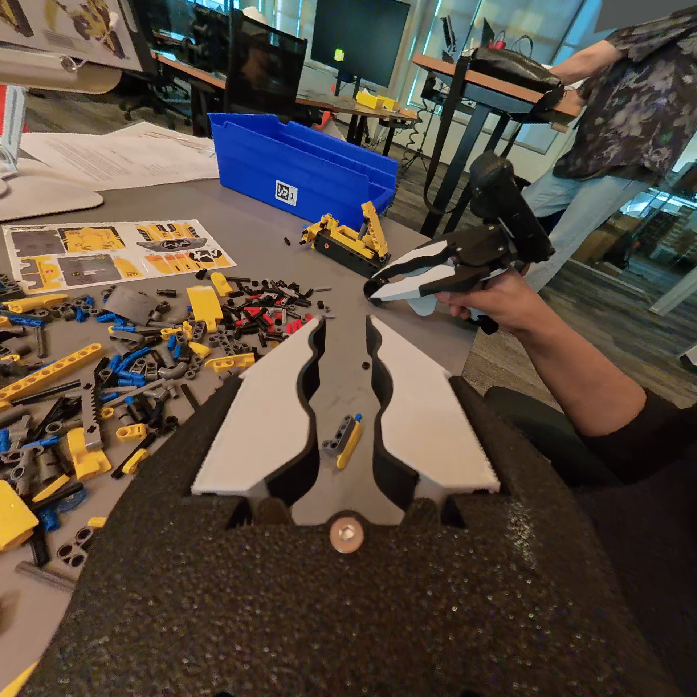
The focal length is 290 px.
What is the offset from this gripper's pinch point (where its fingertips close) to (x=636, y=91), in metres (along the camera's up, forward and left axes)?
(1.009, 1.011, -1.148)

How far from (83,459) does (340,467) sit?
0.514ft

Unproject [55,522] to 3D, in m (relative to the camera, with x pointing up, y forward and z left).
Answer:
(-0.089, 0.149, 0.149)

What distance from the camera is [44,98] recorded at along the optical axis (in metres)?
2.784

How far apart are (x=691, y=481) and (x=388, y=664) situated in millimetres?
257

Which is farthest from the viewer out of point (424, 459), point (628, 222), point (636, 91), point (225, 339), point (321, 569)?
point (628, 222)

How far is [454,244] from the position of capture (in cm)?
34.3

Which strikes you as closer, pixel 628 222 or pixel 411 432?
pixel 411 432

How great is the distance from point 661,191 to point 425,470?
20.527ft

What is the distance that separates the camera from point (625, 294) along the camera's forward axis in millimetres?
3171

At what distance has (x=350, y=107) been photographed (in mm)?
2921

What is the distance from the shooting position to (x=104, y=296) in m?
0.264

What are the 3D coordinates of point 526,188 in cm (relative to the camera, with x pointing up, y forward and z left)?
(90.6, 166.1, -101.3)

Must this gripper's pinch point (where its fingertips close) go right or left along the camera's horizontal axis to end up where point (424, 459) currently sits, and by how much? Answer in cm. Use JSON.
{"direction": "right", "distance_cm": 1.8}

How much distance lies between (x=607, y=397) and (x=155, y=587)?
0.373m

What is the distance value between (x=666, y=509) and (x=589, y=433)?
138 mm

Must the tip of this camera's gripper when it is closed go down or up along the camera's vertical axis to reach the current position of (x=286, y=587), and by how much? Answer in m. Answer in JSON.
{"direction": "down", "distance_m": 0.052}

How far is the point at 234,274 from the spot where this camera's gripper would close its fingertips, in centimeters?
25.2

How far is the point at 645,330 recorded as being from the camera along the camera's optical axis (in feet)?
8.472

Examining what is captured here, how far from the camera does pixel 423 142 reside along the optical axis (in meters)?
4.922

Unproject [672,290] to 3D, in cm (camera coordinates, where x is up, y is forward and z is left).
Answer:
(56.6, 287.6, -318.7)

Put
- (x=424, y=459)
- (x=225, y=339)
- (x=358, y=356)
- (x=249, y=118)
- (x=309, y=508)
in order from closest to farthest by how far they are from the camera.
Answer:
(x=424, y=459) → (x=309, y=508) → (x=225, y=339) → (x=358, y=356) → (x=249, y=118)

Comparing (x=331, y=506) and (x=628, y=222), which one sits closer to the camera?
(x=331, y=506)

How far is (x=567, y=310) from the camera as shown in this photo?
8.063 ft

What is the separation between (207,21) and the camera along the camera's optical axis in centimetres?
182.5

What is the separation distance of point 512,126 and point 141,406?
19.252ft

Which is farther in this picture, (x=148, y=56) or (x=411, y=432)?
(x=148, y=56)
